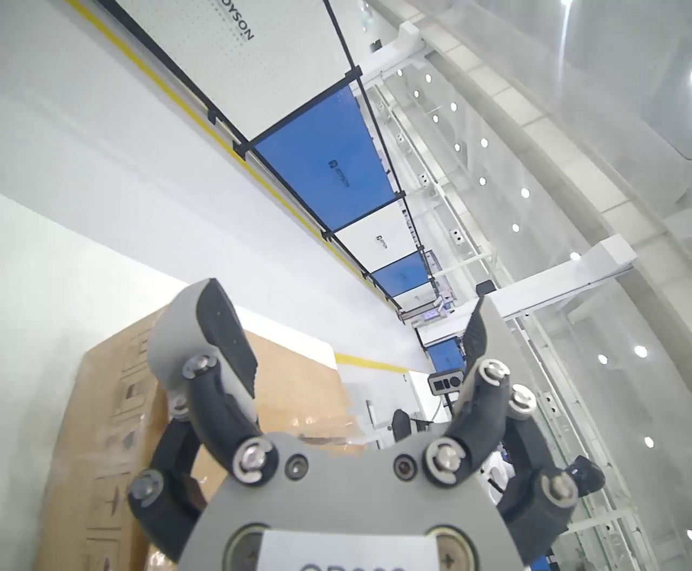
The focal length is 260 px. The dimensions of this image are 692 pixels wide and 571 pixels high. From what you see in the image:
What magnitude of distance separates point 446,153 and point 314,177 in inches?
321.50

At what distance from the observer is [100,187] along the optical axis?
3.125 ft

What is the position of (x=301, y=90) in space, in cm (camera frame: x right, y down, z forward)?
(-38.0, -146.9, 188.5)

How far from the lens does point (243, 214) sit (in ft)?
6.038

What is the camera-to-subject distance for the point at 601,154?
6.020 m

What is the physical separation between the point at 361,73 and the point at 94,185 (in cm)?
187.8

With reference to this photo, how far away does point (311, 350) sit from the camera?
0.711 meters

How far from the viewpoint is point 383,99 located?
8.797 metres

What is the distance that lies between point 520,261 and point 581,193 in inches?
92.57

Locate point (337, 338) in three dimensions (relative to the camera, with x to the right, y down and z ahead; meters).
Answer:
(-0.138, 0.518, 2.517)

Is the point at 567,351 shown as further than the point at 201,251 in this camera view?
Yes

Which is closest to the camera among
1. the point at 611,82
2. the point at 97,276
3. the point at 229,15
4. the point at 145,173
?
the point at 97,276

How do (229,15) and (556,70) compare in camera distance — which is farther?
(556,70)

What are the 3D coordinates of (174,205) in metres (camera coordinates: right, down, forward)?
(-0.900, -0.405, 1.274)

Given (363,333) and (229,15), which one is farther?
(363,333)

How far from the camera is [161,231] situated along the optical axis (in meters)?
1.146

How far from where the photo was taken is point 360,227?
3.423 meters

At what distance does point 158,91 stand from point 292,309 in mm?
1631

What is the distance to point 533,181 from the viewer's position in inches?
285.81

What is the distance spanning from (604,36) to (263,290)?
334.38 inches

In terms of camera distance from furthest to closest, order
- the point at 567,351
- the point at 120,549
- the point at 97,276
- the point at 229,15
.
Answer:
the point at 567,351
the point at 229,15
the point at 97,276
the point at 120,549

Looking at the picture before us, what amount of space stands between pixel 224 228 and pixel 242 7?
4.330 feet

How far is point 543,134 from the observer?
684.2cm
